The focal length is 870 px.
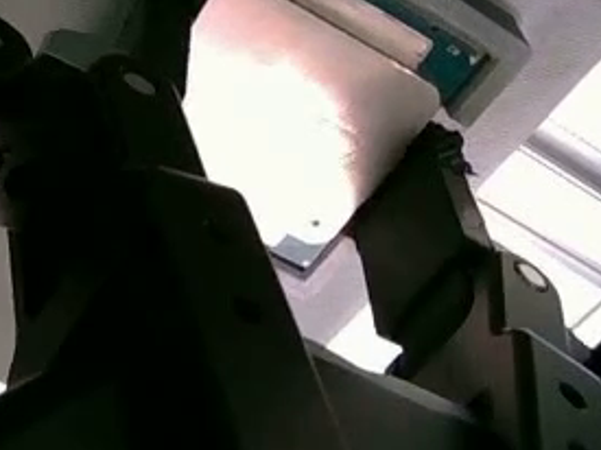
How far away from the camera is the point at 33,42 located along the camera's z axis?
15.2 centimetres

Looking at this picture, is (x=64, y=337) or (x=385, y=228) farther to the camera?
(x=385, y=228)

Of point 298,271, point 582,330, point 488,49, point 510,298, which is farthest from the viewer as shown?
point 582,330

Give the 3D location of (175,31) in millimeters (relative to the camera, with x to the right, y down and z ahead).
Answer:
(-18, -28, 124)

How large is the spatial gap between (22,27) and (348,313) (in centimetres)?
9.1

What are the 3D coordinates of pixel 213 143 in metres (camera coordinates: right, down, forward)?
(-0.015, -0.014, 0.143)

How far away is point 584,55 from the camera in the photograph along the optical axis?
0.512ft

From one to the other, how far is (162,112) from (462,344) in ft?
0.160

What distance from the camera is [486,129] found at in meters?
0.164

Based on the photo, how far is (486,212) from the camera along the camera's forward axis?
0.607ft

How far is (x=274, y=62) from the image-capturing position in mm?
136

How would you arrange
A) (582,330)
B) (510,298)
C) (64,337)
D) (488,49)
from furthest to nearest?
1. (582,330)
2. (488,49)
3. (510,298)
4. (64,337)

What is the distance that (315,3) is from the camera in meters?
0.133

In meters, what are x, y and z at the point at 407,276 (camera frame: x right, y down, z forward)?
(0.017, 0.008, 0.139)

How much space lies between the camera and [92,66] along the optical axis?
10.8 centimetres

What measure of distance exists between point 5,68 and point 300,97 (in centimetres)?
5.3

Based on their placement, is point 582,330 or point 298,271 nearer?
point 298,271

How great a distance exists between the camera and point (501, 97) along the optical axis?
16.0 centimetres

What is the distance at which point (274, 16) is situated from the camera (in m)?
0.131

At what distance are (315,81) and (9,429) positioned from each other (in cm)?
8.5

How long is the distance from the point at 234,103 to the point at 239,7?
16 mm
